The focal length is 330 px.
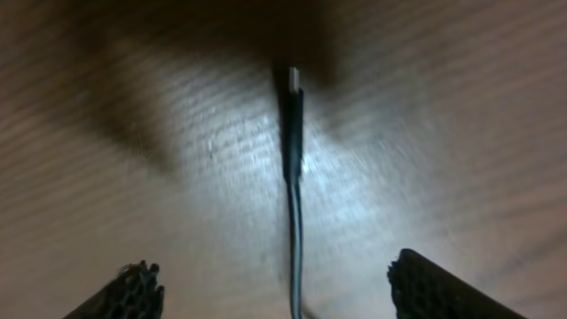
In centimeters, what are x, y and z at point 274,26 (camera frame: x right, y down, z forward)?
(-0.3, -3.8, 9.6)

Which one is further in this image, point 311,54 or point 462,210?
point 462,210

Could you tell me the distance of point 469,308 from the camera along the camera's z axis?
2.49 inches

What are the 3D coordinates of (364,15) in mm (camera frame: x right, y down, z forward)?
(23, -41, 97)

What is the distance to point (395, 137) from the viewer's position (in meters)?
0.117

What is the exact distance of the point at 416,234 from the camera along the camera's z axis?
14.2 centimetres

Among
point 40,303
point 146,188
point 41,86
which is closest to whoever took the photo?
point 41,86

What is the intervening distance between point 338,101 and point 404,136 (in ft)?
0.092

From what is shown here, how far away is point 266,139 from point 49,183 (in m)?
0.081

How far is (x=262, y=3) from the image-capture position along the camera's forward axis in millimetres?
93

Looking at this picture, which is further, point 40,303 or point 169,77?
point 40,303

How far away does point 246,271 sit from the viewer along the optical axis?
0.476 feet

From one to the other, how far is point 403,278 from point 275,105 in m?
0.063

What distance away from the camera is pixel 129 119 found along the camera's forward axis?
106mm

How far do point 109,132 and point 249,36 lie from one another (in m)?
0.056

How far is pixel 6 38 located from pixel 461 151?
151mm

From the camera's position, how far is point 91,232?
0.418 ft

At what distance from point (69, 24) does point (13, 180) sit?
0.063m

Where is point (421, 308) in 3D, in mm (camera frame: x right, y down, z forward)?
(29, 32, 71)

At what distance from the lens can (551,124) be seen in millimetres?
120

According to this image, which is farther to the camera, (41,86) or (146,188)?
(146,188)

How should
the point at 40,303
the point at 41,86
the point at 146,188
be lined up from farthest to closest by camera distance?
1. the point at 40,303
2. the point at 146,188
3. the point at 41,86

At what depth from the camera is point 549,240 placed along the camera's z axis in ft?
0.493
